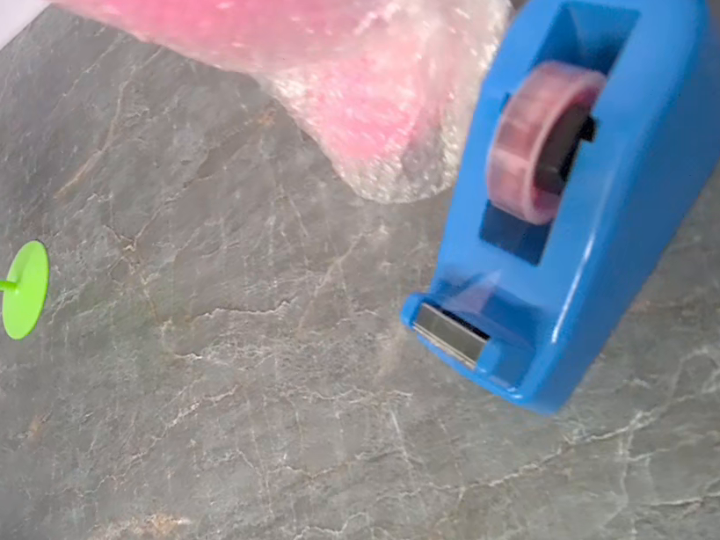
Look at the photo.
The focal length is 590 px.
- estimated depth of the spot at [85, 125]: 45.0 cm.
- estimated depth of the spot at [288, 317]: 28.1 cm.
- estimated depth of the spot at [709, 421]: 17.7 cm.
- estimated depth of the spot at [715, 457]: 17.5 cm.
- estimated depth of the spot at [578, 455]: 19.5 cm.
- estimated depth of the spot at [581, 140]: 16.8 cm.
